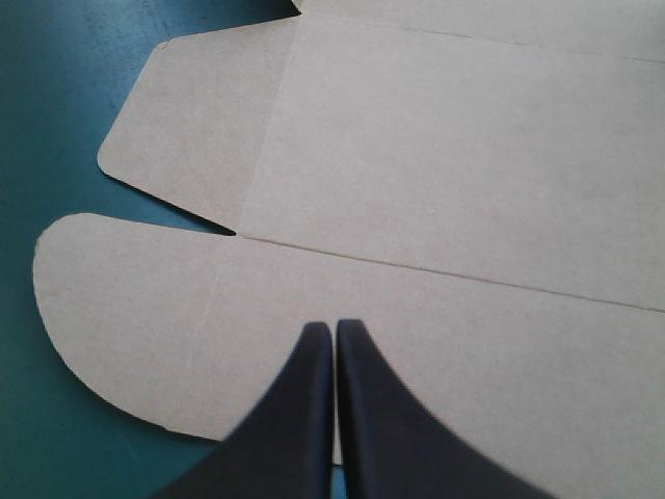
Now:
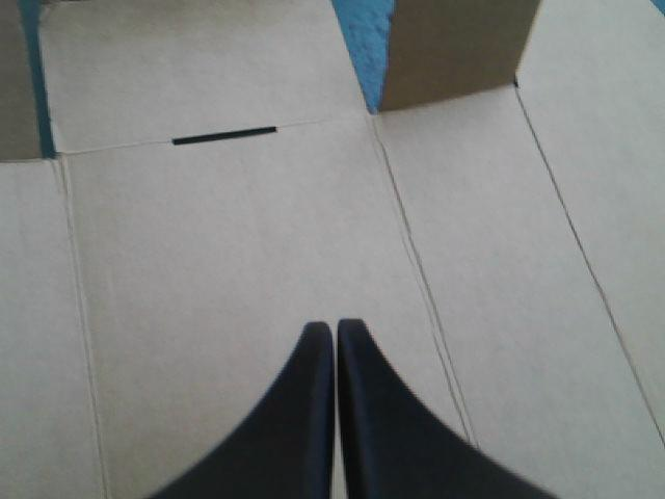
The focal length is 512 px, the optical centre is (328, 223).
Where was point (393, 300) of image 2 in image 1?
[343, 165]
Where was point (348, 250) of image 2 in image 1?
[297, 133]
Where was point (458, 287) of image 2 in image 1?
[404, 148]
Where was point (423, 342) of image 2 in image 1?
[377, 193]
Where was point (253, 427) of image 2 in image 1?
on the gripper
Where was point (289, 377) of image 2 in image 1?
on the gripper
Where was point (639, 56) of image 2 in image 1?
out of view
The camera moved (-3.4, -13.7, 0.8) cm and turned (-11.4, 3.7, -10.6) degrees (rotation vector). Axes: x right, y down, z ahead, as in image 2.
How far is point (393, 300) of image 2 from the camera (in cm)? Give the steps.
Match in image 1: (343, 165)
Lens distortion: small
Without the rotation = (343, 165) rotated by (11.4, -3.7, 10.6) degrees = (331, 59)
Parallax in y = 59 - 300 = -241 px
Pixels from centre = 59 - 223 = -164 px
Depth = (focal length * move down - pixels from centre * move ahead) / parallax = (512 * (-13.7) - (-164) * 0.8) / (-241) = (-7014.4 - (-131.2)) / (-241) = -6883.2 / (-241) = 28.6 cm
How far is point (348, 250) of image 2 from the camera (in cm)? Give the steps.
Match in image 1: (297, 133)
Lens distortion: small
Without the rotation = (297, 133) rotated by (11.4, -3.7, 10.6) degrees = (289, 15)
Parallax in y = 15 - 250 = -235 px
Pixels from centre = 15 - 223 = -208 px
Depth = (focal length * move down - pixels from centre * move ahead) / parallax = (512 * (-13.7) - (-208) * 0.8) / (-235) = (-7014.4 - (-166.4)) / (-235) = -6848 / (-235) = 29.1 cm
